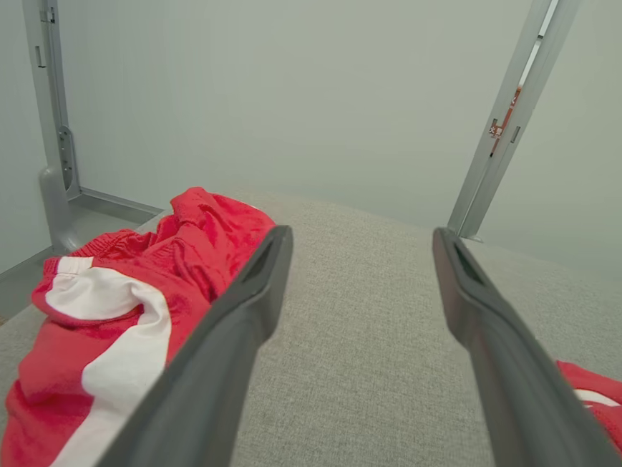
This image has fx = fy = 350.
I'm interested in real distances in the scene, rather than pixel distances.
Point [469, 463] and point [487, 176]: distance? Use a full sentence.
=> Point [469, 463] and point [487, 176] sit about 64.1 cm from each other.
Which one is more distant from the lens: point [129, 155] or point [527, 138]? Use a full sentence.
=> Measured from the camera, the farther of point [129, 155] and point [527, 138] is point [129, 155].
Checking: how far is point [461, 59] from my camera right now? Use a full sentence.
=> In camera coordinates, point [461, 59] has a depth of 63.7 cm.
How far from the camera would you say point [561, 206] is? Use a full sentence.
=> The camera is separated from point [561, 206] by 70.5 cm.
